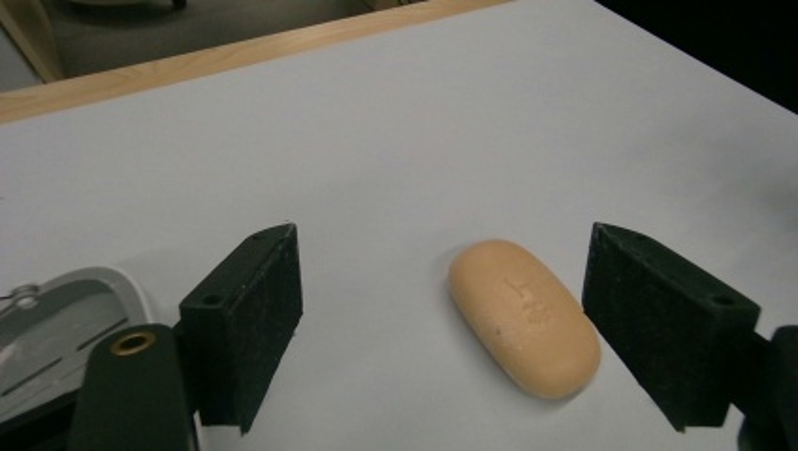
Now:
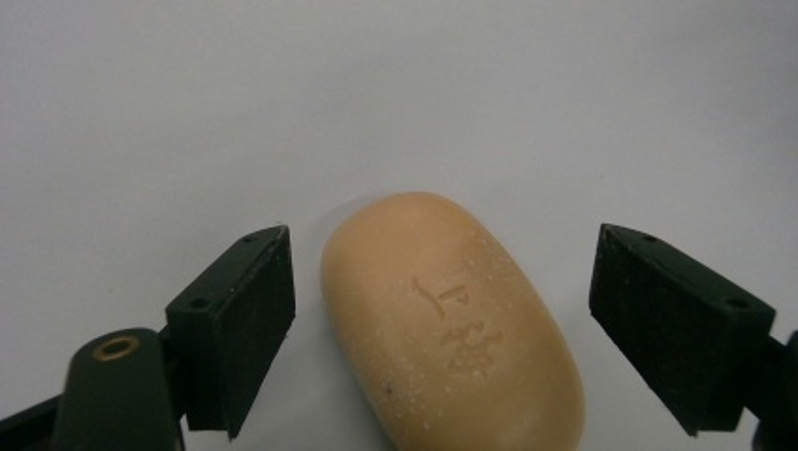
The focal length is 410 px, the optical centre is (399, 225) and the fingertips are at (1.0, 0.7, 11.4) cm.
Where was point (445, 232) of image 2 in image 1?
[516, 257]
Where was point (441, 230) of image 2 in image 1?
[514, 256]
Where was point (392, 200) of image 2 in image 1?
[484, 242]
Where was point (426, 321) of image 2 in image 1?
[513, 298]
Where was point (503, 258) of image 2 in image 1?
[548, 271]
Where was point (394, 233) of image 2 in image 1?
[490, 258]
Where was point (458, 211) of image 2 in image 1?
[521, 248]
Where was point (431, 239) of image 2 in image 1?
[510, 260]
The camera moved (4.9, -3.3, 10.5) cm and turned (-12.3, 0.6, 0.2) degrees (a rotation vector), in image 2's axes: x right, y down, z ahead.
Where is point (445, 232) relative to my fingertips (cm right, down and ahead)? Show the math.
In image 1: (516, 257)
Lens distortion: small
With the camera's turn undone = (516, 257) rotated by (12.3, -0.6, -0.2) degrees = (512, 168)
Parallax in x = 512 − 445 = 67 px
Pixels from centre = 512 − 399 = 113 px
Depth = (focal length × move right − pixels from centre × move ahead) ÷ parallax = (410 × 4.9 − 113 × 10.5) ÷ 67 = (2009 − 1186.5) ÷ 67 = 822.5 ÷ 67 = 12.3 cm
Right of the camera = (x − centre x) × depth ÷ focal length = (445 − 399) × 12.3 ÷ 410 = 1.4 cm
Down from the camera = (y − centre y) × depth ÷ focal length = (232 − 225) × 12.3 ÷ 410 = 0.2 cm
Offset = (right, down, depth) − fingertips = (1.4, 0.2, 12.3) − (1.0, 0.7, 11.4) = (0.4, -0.5, 0.9) cm
Is that point where the fingertips would close? maybe
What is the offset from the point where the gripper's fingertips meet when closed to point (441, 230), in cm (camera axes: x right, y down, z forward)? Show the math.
In image 1: (514, 256)
Lens distortion: small
With the camera's turn undone = (514, 256) rotated by (12.3, -0.6, -0.2) degrees = (510, 167)
Parallax in x = 510 − 441 = 69 px
Pixels from centre = 510 − 399 = 111 px
Depth = (focal length × move right − pixels from centre × move ahead) ÷ parallax = (410 × 4.9 − 111 × 10.5) ÷ 69 = (2009 − 1165.5) ÷ 69 = 843.5 ÷ 69 = 12.2 cm
Right of the camera = (x − centre x) × depth ÷ focal length = (441 − 399) × 12.2 ÷ 410 = 1.2 cm
Down from the camera = (y − centre y) × depth ÷ focal length = (230 − 225) × 12.2 ÷ 410 = 0.1 cm
Offset = (right, down, depth) − fingertips = (1.2, 0.1, 12.2) − (1.0, 0.7, 11.4) = (0.2, -0.6, 0.8) cm
Is that point where the fingertips would close? maybe
